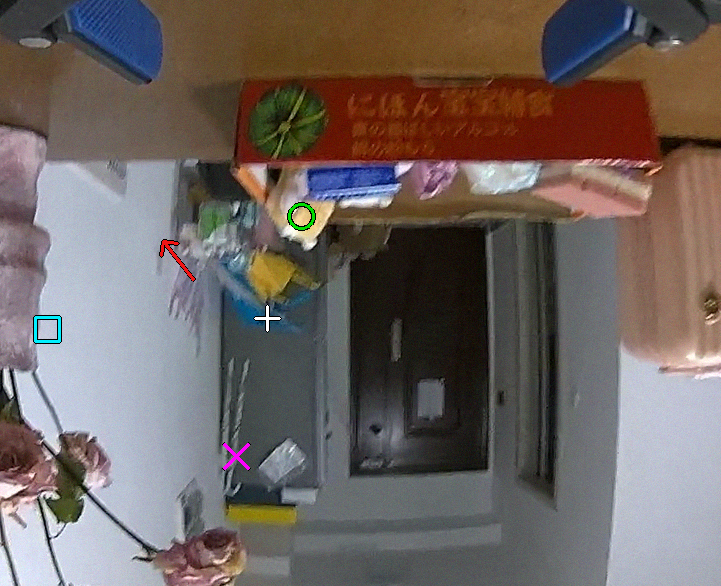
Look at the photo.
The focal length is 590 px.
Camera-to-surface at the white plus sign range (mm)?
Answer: 2708
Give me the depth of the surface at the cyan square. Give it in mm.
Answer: 1069
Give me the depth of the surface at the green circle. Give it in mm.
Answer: 509
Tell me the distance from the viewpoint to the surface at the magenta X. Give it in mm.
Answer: 3030
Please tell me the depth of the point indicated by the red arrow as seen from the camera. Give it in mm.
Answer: 1909
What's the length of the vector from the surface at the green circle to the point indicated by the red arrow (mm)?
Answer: 1533
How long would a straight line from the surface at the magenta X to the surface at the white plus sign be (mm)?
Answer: 867
